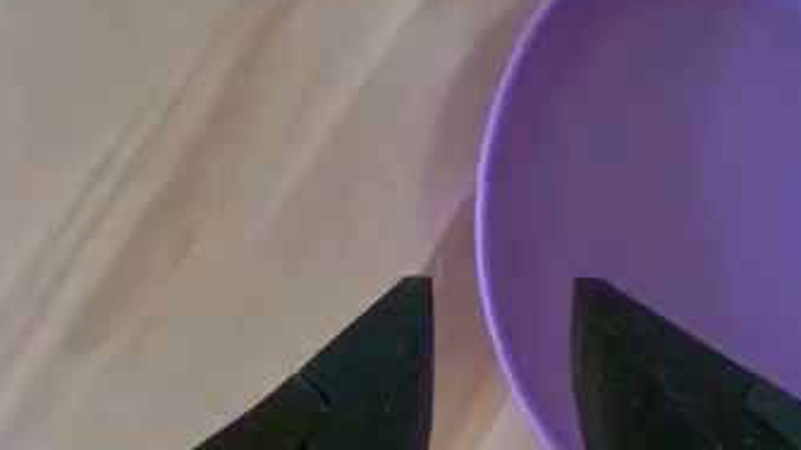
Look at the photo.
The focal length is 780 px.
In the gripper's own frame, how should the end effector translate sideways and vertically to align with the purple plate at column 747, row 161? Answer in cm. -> Move 9.1 cm to the right and 2.7 cm down.
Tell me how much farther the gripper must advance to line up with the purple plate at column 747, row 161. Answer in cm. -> Around 14.7 cm forward.
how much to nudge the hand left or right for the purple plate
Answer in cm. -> Probably 9.1 cm to the right.
